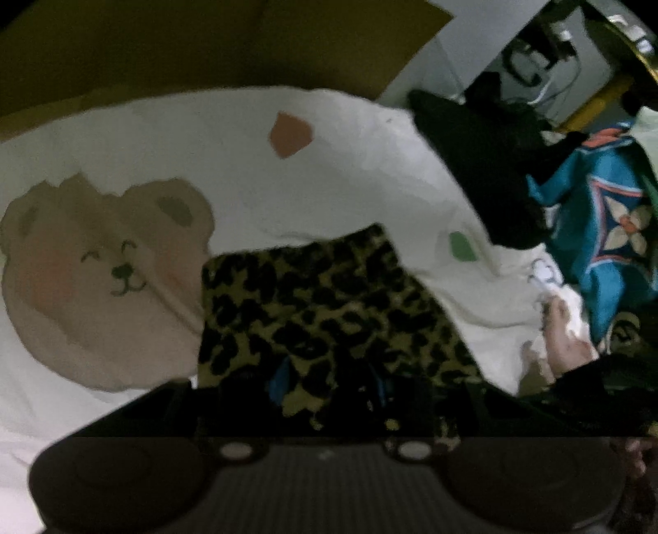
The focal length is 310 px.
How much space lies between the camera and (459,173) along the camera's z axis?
37.0 centimetres

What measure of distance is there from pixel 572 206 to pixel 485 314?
0.327 metres

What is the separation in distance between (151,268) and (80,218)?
81 millimetres

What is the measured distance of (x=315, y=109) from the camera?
330 millimetres

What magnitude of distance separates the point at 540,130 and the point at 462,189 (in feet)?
1.372

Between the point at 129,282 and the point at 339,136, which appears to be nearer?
the point at 129,282

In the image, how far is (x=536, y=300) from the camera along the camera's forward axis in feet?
1.135

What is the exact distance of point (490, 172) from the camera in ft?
1.318

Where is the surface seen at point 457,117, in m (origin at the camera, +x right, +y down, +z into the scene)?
(0.222, -0.297, 0.425)

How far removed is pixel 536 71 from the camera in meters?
0.511

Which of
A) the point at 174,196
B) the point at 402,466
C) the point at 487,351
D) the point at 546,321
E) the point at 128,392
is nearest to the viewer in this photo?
the point at 402,466

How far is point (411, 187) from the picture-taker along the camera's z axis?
342mm

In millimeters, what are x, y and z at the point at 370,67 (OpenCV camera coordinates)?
(64, -325, 353)

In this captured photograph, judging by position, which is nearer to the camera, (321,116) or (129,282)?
(129,282)

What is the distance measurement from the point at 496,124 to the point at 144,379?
699 mm

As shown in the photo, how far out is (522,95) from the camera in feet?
1.849

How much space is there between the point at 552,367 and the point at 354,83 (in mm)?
502

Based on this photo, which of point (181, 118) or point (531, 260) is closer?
point (181, 118)

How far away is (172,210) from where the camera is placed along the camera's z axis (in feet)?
0.705

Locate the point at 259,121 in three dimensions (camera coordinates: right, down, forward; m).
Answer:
(-0.072, -0.186, 0.291)

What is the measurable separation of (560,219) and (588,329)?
22.0cm

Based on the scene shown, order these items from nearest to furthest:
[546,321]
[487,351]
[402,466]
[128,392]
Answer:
1. [402,466]
2. [128,392]
3. [487,351]
4. [546,321]

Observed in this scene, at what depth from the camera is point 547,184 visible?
1.405ft
